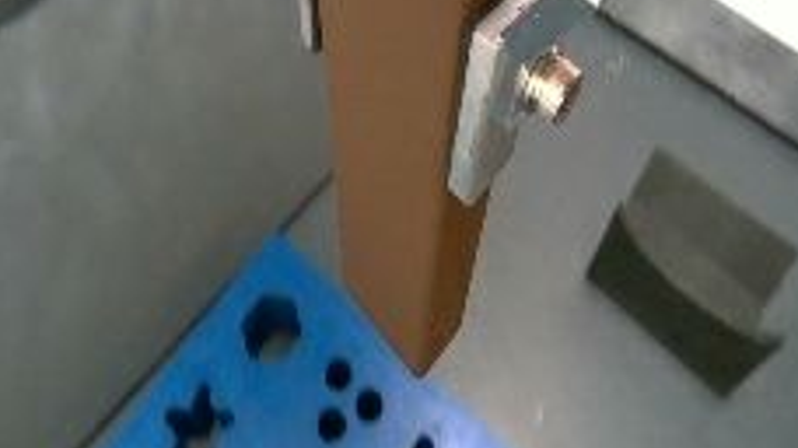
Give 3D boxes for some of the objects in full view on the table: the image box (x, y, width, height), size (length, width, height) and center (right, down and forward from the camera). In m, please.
- dark gray curved block: [588, 150, 210, 246], [0.119, 0.111, 0.065], [0.233, 0.014, 0.444] m

